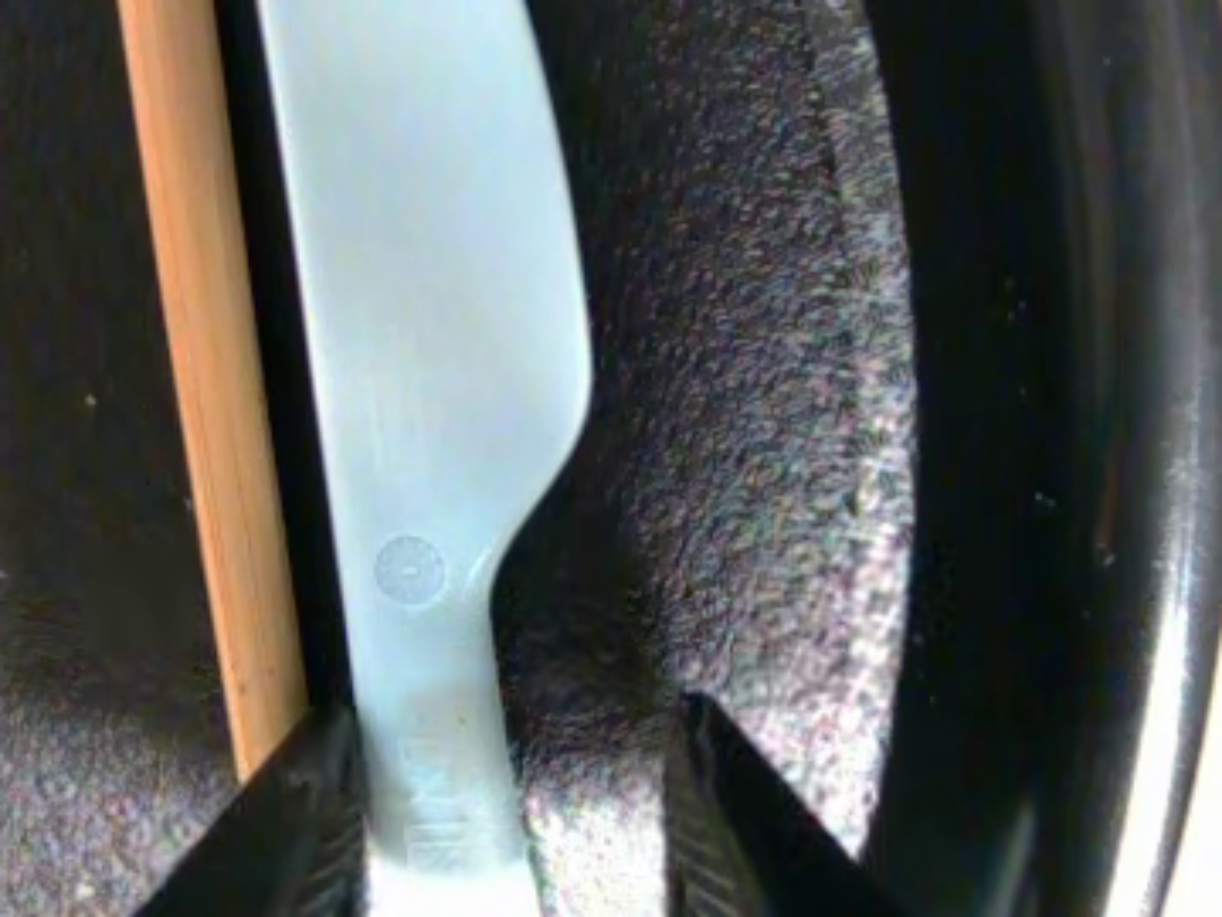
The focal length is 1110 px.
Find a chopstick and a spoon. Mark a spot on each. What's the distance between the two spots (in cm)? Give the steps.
Chopstick: at (188, 263), depth ≈ 9.1 cm
Spoon: at (422, 293), depth ≈ 9.1 cm
Offset in the image plane ≈ 1.9 cm
Depth offset = 9.1 - 9.1 = 0.0 cm
Distance = sqrt(offset in the image plane^2 + depth offset^2) = sqrt(1.9^2 + 0.0^2) = 1.9 cm
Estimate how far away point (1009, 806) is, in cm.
9.8
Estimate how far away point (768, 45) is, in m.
0.089
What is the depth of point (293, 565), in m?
0.097
